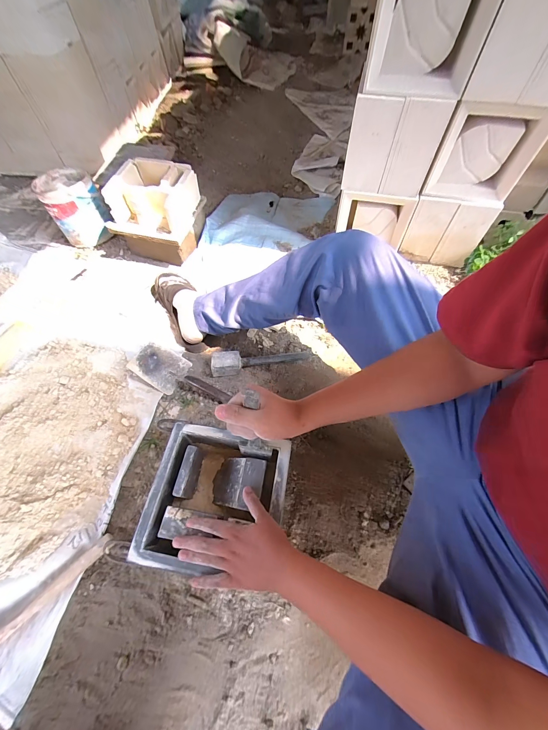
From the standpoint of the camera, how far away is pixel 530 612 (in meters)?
0.304

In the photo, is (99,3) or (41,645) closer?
(41,645)

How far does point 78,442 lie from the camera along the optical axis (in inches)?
26.81

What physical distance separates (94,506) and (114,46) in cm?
157.1

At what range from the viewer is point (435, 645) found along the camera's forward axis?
10.37 inches

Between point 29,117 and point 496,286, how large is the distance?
62.71 inches

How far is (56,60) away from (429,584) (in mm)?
1613

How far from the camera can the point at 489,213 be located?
78.3 cm

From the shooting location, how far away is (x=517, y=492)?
0.285 metres

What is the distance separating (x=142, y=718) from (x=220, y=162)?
1643 mm

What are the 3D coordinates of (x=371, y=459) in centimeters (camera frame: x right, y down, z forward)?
(22.5, 21.8, 65.7)

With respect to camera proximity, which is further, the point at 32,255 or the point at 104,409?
the point at 32,255

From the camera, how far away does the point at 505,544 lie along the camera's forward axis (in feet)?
1.075

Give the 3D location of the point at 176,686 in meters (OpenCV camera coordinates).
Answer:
(-0.167, 0.551, 0.490)

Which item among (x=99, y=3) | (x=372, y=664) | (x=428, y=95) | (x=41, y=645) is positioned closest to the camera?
(x=372, y=664)

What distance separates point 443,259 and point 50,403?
47.30 inches

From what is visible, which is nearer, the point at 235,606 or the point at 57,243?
the point at 235,606

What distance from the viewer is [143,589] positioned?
1.803 feet

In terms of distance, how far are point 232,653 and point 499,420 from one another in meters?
0.589

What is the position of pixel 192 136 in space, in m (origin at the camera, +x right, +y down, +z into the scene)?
(-0.374, -1.057, 1.319)

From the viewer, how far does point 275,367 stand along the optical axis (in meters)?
0.779

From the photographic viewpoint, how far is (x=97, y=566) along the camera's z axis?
560 millimetres

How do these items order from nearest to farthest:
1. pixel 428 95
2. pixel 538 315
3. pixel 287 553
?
pixel 538 315, pixel 287 553, pixel 428 95
